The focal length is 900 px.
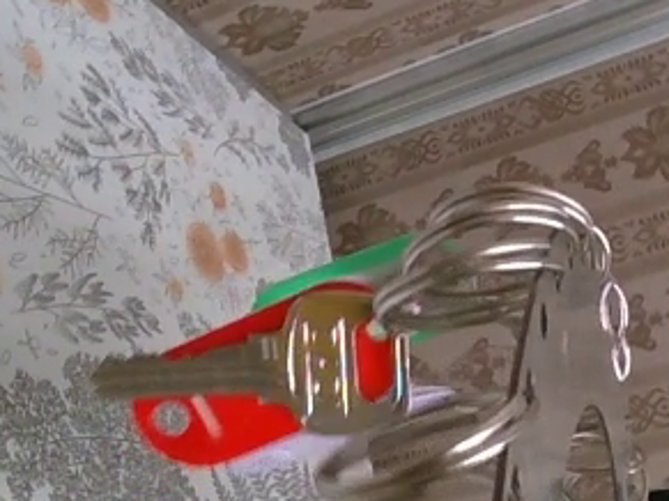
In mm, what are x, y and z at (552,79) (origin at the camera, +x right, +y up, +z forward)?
(195, 152, 799)

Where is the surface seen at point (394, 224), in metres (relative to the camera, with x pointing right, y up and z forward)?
(0.056, 0.023, 0.830)

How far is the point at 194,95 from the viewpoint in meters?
0.631

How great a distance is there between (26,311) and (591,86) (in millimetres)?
550

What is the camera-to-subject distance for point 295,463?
595 mm

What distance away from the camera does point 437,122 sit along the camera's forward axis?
0.837m

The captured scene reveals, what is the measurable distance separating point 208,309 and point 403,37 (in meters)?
0.341

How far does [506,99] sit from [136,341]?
46.4 cm

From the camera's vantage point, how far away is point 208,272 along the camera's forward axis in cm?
57.2

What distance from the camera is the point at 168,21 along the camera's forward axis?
0.634 metres

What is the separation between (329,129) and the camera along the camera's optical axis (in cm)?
85.8

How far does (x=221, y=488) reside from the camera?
0.504 meters

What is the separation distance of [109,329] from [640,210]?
18.44 inches

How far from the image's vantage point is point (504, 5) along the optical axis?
75.7 centimetres

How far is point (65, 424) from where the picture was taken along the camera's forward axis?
1.325 ft

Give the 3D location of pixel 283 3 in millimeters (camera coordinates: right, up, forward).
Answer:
(-37, 188, 711)
